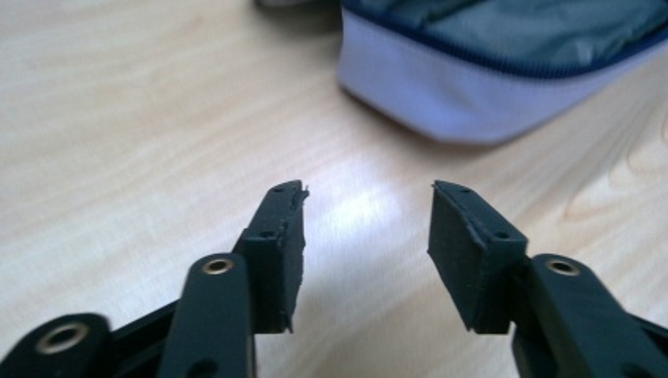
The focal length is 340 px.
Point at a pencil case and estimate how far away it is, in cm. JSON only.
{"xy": [471, 66], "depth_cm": 11.7}
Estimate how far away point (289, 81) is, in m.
0.185
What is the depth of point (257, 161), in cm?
15.4
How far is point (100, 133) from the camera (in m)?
0.163
